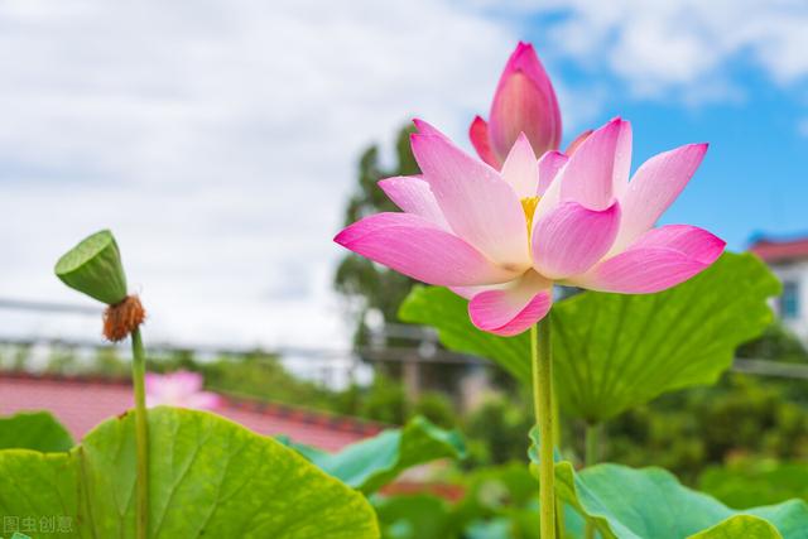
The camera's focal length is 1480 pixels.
Seen from the camera, which is farther off, the green lotus leaf near 623,336 or the pink lotus flower near 535,225?
(A) the green lotus leaf
(B) the pink lotus flower

(A)

The length of the pink lotus flower near 535,225 is what?
(A) 22 centimetres
(B) 9 centimetres
(C) 14 centimetres

(A)

Camera distance of the green lotus seed pod?
(A) 49 centimetres
(B) 176 centimetres
(C) 93 centimetres

(C)

How broad is the green lotus seed pod?
(A) 2 centimetres
(B) 5 centimetres
(C) 7 centimetres
(D) 3 centimetres

(B)

